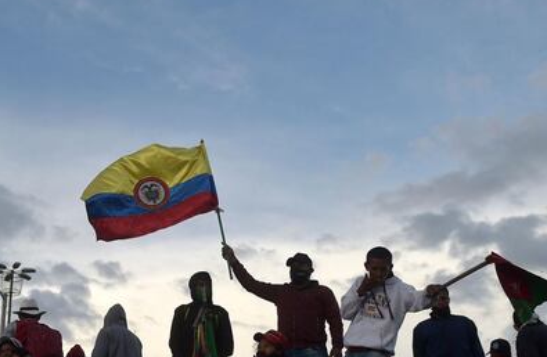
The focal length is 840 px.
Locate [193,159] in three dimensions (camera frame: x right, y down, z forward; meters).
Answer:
(-1.13, -0.26, 11.81)

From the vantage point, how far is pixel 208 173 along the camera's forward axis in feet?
38.1

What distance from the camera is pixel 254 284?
34.4ft

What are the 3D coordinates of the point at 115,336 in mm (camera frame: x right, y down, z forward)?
(-1788, 1795, 9374)

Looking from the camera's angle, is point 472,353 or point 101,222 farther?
point 101,222

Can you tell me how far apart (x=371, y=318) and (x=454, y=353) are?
0.97 metres

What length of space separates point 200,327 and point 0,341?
2.46m

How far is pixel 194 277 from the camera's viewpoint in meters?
10.6

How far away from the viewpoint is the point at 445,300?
9587 mm

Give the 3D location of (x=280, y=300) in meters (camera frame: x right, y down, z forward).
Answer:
(0.08, 1.46, 10.02)

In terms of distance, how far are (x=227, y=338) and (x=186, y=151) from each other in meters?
2.93

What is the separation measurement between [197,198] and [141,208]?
31.1 inches

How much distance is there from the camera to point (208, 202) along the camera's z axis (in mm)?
11469

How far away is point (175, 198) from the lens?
11.6m

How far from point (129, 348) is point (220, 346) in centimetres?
128

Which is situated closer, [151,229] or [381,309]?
[381,309]

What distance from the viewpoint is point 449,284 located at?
376 inches

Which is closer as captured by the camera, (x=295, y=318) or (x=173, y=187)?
(x=295, y=318)

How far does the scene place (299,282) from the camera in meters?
10.1

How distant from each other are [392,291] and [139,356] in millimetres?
3002

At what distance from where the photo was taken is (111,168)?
1178cm
